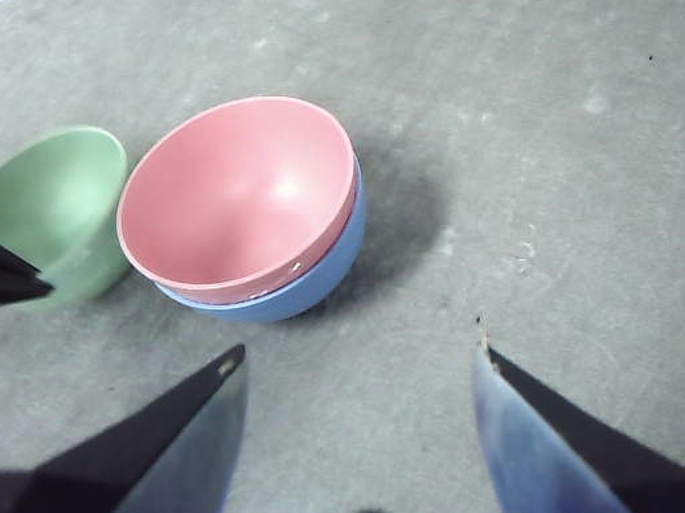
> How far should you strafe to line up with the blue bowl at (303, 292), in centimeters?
left by 3.3
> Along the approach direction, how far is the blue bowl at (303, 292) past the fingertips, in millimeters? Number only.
196
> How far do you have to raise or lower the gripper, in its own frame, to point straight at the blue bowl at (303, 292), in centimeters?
down by 7.8
